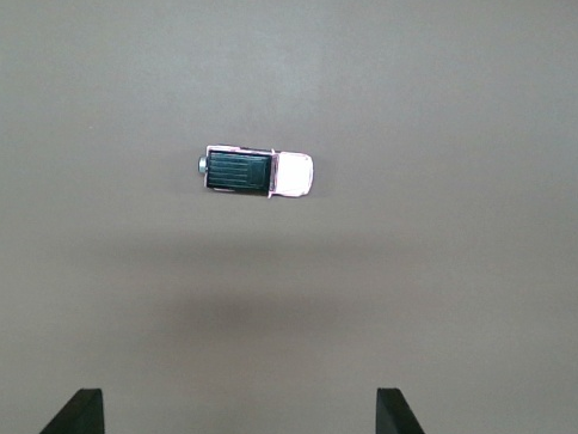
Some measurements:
From the viewpoint of this photo, point (71, 43) is 517 mm away.
Seen from the camera, point (350, 153) lies at a depth of 561 mm.
From the lens, point (454, 92) is about 552 mm away.
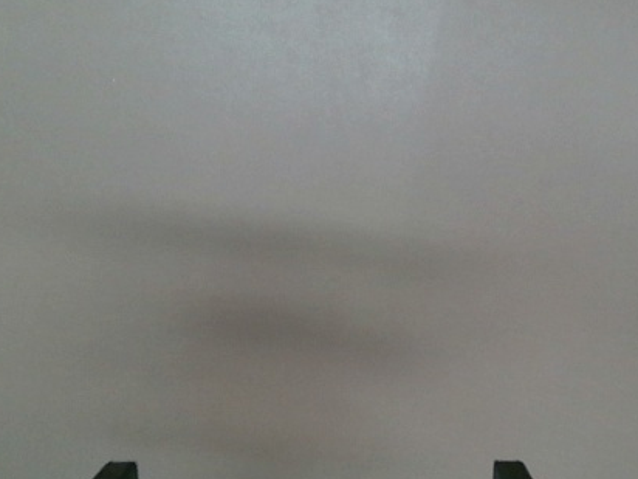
From the viewpoint of this photo, point (233, 228) is 559 mm away.
Seen from the camera, point (333, 326) lies at a depth of 577 mm.
From the lens, point (273, 134) is about 536 mm away.
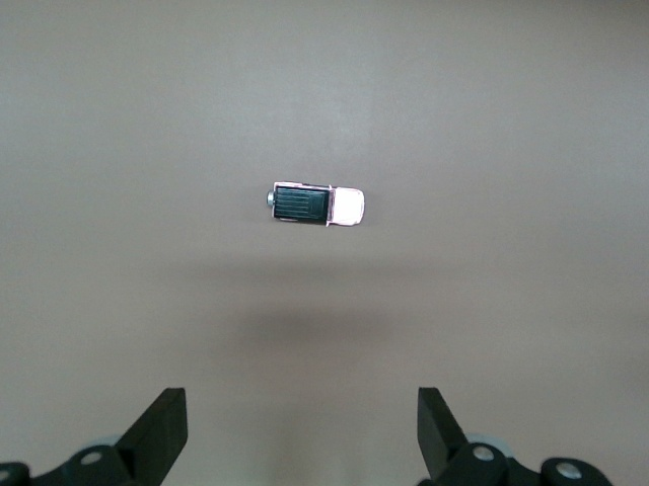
From the viewpoint of this photo, point (137, 25) is 506 mm away.
Seen from the camera, point (425, 160) lies at a depth of 549 mm.
From the lens, point (562, 63) is about 524 mm away.
